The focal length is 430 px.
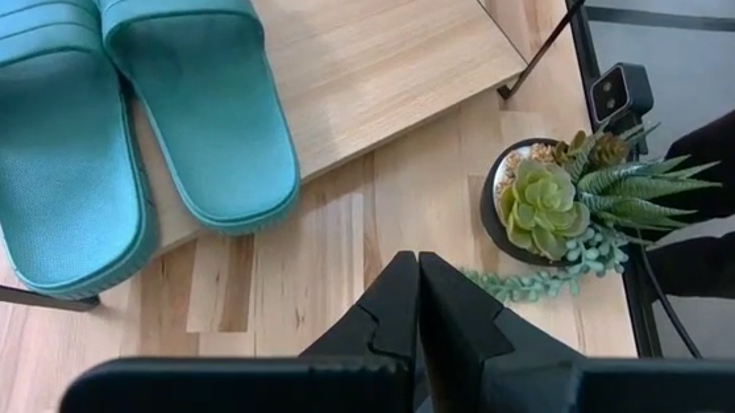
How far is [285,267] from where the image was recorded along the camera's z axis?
0.342 meters

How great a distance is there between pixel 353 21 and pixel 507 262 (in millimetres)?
244

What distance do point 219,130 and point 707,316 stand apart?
130.8cm

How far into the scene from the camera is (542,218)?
0.308 meters

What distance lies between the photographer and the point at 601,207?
30.6cm

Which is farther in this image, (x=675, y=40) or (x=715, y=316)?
(x=675, y=40)

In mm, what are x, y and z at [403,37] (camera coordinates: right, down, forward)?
(31, -144, 359)

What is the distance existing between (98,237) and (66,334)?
10.9 centimetres

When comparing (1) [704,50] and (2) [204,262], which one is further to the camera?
(1) [704,50]

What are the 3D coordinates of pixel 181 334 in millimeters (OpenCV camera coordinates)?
(-137, 95, 320)

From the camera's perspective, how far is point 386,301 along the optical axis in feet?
0.249

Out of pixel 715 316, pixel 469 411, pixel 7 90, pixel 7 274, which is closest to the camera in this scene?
pixel 469 411

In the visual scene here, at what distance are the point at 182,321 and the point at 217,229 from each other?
9.7 centimetres

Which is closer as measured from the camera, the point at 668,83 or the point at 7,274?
the point at 7,274

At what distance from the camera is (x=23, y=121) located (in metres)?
0.269

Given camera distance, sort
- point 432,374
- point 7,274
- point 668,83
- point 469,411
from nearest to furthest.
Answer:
point 469,411 < point 432,374 < point 7,274 < point 668,83

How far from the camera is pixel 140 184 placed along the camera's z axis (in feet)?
0.882

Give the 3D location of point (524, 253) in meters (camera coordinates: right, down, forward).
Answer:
(0.126, 0.037, 0.336)

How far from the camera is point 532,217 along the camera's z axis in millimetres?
310

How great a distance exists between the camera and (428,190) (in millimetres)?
374

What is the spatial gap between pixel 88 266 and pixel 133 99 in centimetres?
12.0

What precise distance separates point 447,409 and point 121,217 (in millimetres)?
245

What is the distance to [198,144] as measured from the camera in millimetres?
286
